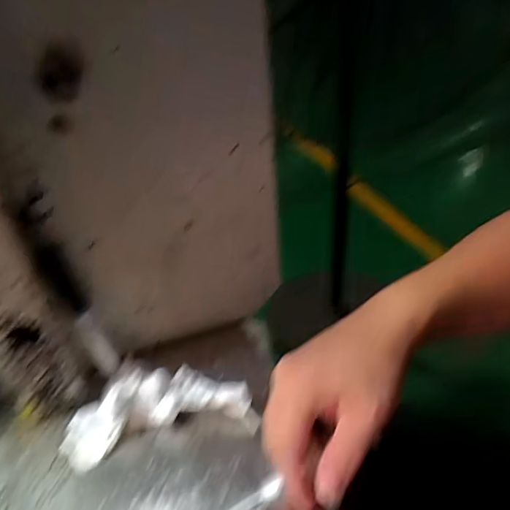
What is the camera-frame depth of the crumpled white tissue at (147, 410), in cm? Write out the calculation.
Opposite edges: (60, 444), (252, 398)
True size across the view ≈ 16.2 cm
Apparent size = √((252 − 60)² + (444 − 398)²) = 197 px
Focal length ≈ 480 px
Distance from the camera = focal length × true size ÷ apparent size = 480 × 16.2 ÷ 197 = 39.5 cm
